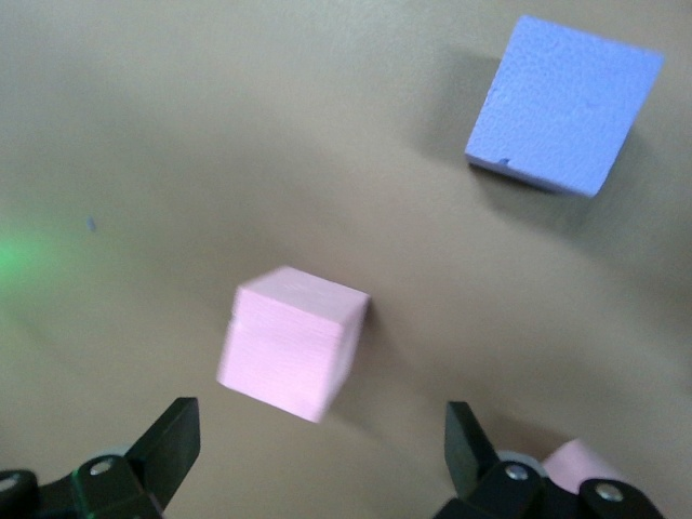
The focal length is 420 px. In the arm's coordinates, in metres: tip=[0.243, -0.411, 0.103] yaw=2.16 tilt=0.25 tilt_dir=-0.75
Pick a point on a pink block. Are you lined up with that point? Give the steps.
Pink block: pixel (294, 329)
Going straight down, the gripper lands at: (375, 335)
Gap right in the image ~ -0.030 m
Gap up in the image ~ 0.021 m
Image right, in the arm's axes = (cos(yaw), sin(yaw)) = (cos(2.16), sin(2.16)) = (-0.556, 0.831)
Image up, in the arm's axes = (-sin(yaw), cos(yaw)) = (-0.831, -0.556)
Move = gap right * image right + gap up * image up = -0.030 * (-0.556, 0.831) + 0.021 * (-0.831, -0.556) = (-0.001, -0.037) m
Goal = tip + move = (0.243, -0.411) + (-0.001, -0.037) = (0.242, -0.448) m
Length of the move = sqrt((-0.001)**2 + (-0.037)**2) = 0.037 m
Lined up (within 0.02 m)? 0.037 >= 0.02, so no
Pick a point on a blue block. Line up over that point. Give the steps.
Blue block: pixel (570, 89)
Going straight down, the gripper lands at: (375, 335)
Gap right in the image ~ 0.096 m
Gap up in the image ~ 0.131 m
Image right, in the arm's axes = (cos(yaw), sin(yaw)) = (cos(2.16), sin(2.16)) = (-0.556, 0.831)
Image up, in the arm's axes = (-sin(yaw), cos(yaw)) = (-0.831, -0.556)
Move = gap right * image right + gap up * image up = 0.096 * (-0.556, 0.831) + 0.131 * (-0.831, -0.556) = (-0.162, 0.007) m
Goal = tip + move = (0.243, -0.411) + (-0.162, 0.007) = (0.081, -0.404) m
Length of the move = sqrt((-0.162)**2 + 0.007**2) = 0.162 m
Lined up before the move (within 0.02 m)? 0.162 >= 0.02, so no
